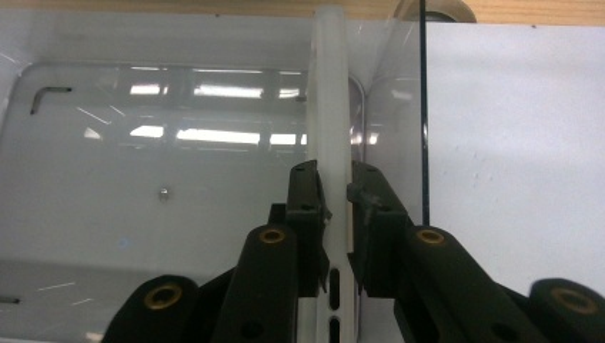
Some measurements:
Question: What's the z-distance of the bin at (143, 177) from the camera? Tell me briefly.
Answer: The depth is 0.183 m.

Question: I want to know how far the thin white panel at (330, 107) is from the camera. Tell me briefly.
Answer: Around 0.094 m.

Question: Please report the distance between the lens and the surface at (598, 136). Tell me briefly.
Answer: It's about 0.175 m away.

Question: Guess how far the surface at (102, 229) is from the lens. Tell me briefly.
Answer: 0.177 m.

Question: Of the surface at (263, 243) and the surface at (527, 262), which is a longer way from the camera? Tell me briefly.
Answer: That's the surface at (527, 262).

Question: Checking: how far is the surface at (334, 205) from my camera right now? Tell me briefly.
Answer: Close to 0.093 m.

